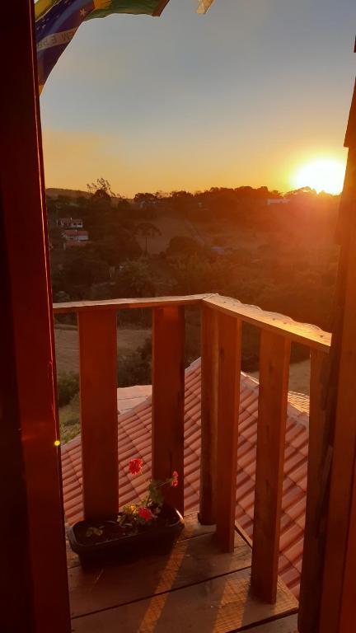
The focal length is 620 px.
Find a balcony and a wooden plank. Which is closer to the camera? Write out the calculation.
Balcony: pixel (217, 537), depth ≈ 244.4 cm
Wooden plank: pixel (313, 503), depth ≈ 183.6 cm
Comparison: 183.6 < 244.4
Answer: wooden plank
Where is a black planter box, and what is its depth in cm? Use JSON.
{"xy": [130, 540], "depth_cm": 230.7}
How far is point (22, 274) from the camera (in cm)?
152.5
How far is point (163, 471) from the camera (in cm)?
252.4
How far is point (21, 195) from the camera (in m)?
1.497
